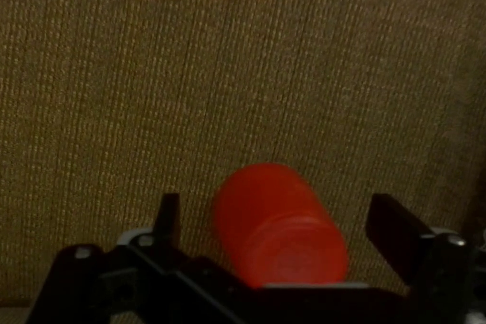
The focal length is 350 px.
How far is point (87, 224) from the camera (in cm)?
25.9
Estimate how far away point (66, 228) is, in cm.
26.0
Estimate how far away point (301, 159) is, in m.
0.254
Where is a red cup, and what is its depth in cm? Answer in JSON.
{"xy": [279, 233], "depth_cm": 17.1}
